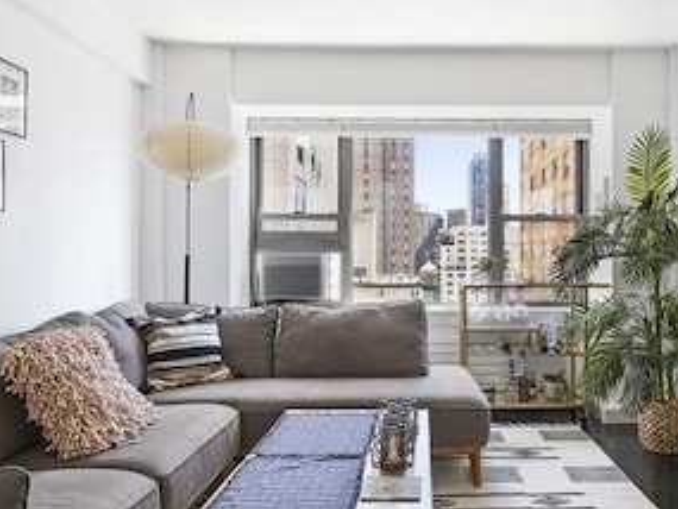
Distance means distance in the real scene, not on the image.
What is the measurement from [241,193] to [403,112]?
1.26 m

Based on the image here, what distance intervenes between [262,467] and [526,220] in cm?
374

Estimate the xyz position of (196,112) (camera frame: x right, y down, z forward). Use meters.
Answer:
(-0.90, -0.92, 5.29)

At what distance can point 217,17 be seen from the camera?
183 inches

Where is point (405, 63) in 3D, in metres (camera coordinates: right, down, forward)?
(0.45, -1.26, 5.18)

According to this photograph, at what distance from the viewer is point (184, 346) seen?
13.2ft

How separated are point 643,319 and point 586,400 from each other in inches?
25.4

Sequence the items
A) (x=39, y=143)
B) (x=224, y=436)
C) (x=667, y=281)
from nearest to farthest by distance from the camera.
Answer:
1. (x=224, y=436)
2. (x=39, y=143)
3. (x=667, y=281)

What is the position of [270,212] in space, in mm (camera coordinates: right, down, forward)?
(-482, -305, 5896)

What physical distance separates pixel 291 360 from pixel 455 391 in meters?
0.94

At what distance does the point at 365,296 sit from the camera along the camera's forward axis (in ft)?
19.2

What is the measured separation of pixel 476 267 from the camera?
5.48 metres

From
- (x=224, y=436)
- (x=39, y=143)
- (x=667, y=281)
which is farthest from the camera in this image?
(x=667, y=281)

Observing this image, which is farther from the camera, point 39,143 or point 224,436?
point 39,143

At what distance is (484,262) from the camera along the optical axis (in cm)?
537

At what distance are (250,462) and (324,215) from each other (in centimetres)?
348

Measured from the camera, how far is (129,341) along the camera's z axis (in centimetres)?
393

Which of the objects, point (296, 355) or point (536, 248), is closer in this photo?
point (296, 355)

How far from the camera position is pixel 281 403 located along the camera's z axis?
12.0ft

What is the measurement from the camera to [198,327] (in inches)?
163

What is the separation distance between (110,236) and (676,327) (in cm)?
328

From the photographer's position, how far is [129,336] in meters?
3.96

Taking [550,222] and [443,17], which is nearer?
[443,17]
